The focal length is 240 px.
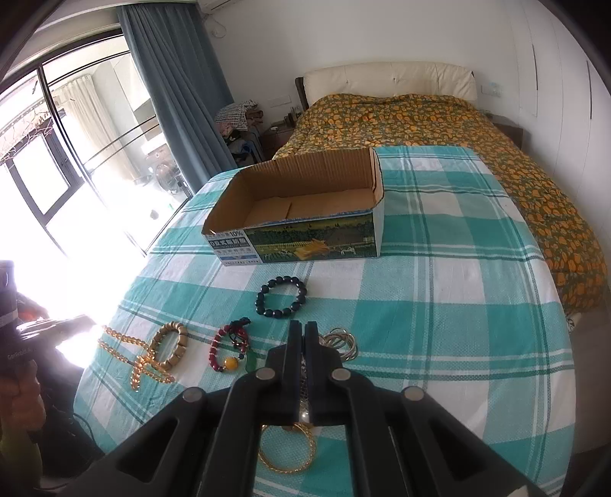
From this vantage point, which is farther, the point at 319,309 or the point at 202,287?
the point at 202,287

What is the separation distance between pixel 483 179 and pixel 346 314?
441 mm

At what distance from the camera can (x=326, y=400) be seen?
70mm

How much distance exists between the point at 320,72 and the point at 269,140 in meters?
0.92

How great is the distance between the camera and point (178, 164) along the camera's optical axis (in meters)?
1.57

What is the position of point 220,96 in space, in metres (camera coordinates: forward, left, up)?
(2.006, 0.886, 1.862)

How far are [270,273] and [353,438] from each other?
33.1cm

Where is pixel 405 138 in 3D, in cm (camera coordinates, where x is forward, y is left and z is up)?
(124.8, -67.3, 81.4)

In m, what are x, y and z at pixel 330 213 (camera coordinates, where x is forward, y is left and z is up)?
(0.427, -0.055, 0.095)

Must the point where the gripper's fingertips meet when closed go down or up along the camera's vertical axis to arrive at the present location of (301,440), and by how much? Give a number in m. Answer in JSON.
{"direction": "down", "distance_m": 0.149}

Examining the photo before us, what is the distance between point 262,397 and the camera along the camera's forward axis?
0.236 ft

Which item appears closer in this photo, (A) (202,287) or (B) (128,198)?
(A) (202,287)

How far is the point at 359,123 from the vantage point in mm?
1559

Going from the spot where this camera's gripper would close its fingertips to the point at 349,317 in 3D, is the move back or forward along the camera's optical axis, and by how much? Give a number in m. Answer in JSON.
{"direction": "forward", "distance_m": 0.155}

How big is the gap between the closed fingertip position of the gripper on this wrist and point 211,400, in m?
0.07

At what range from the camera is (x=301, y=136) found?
5.559 feet

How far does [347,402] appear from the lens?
0.222ft

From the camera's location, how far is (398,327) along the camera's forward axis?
0.835 ft

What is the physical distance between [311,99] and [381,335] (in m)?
2.31

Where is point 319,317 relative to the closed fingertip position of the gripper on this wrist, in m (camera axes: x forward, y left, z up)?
(0.167, -0.022, -0.032)

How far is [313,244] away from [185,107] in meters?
1.82

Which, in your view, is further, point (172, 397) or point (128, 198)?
point (128, 198)

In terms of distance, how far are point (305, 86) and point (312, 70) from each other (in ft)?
0.70

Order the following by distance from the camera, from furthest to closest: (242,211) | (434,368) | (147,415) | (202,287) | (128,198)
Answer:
(128,198) → (242,211) → (202,287) → (147,415) → (434,368)

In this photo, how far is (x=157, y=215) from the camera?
2.60 metres

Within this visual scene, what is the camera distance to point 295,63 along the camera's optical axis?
1.69m

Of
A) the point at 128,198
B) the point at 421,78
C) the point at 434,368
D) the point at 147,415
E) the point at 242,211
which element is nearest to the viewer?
the point at 434,368
